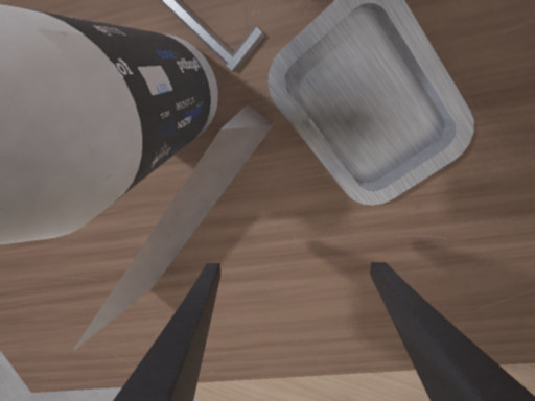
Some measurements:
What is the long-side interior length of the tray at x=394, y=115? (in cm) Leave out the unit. 7.3
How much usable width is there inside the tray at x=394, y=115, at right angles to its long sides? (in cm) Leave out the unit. 4.9
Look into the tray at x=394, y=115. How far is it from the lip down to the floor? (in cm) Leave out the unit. 1.2
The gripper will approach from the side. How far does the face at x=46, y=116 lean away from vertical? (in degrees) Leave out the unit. 25
